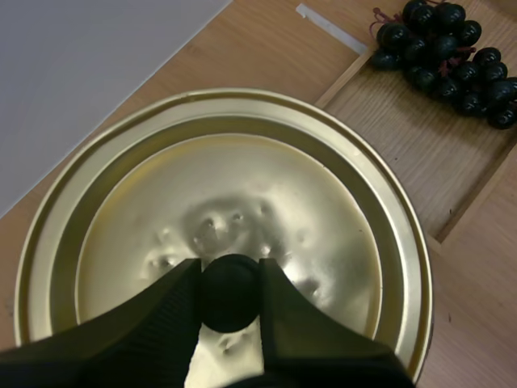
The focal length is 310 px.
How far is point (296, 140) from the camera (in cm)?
14.3
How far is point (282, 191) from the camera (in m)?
0.14
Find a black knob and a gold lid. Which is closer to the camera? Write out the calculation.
Black knob: pixel (229, 301), depth ≈ 11.3 cm
Gold lid: pixel (242, 186), depth ≈ 14.3 cm
Comparison: 11.3 < 14.3
Closer to the camera: black knob
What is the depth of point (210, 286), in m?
0.11
